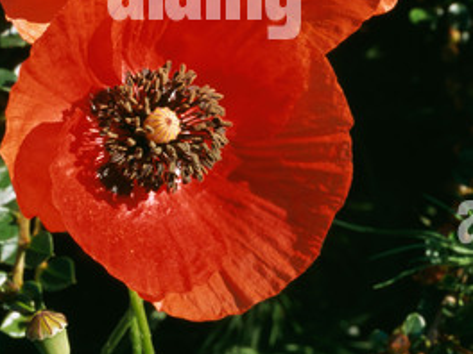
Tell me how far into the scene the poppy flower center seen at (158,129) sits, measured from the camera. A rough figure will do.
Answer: 26 centimeters.
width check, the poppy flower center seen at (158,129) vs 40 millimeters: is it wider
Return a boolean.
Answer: False
